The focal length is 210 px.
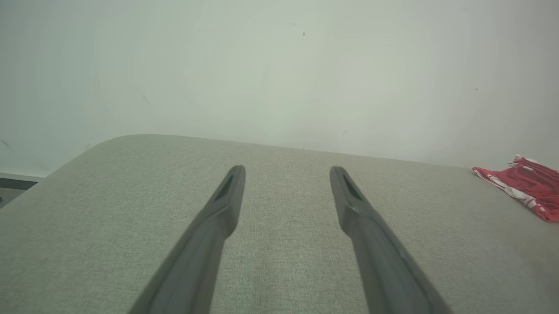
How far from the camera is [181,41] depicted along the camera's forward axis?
20.80 inches

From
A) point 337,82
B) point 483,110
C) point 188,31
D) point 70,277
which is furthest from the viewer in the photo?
point 483,110

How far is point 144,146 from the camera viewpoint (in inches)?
16.13

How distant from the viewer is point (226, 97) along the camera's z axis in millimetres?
603

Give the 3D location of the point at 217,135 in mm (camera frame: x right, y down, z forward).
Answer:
(-197, -93, 653)

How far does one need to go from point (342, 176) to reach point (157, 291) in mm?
81

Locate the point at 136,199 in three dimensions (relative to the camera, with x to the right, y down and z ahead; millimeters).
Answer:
(-190, 45, 270)

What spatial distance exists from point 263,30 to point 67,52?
520mm

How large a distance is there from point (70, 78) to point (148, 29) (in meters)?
0.271

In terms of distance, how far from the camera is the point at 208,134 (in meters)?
0.650

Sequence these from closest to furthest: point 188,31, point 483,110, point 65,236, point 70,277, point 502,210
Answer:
1. point 70,277
2. point 65,236
3. point 502,210
4. point 188,31
5. point 483,110

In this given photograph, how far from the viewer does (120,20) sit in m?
0.495

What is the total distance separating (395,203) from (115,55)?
0.736m

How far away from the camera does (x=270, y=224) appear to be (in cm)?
26.3

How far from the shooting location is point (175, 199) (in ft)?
0.915

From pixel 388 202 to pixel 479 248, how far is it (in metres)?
0.130

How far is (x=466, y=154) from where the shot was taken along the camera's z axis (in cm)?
75.5

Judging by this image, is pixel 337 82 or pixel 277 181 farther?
pixel 337 82

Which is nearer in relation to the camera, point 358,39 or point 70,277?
point 70,277

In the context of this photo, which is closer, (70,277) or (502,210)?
(70,277)

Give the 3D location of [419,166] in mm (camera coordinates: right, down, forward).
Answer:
(342, 3, 510)

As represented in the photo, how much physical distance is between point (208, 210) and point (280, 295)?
16.0 cm

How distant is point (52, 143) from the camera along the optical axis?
624mm
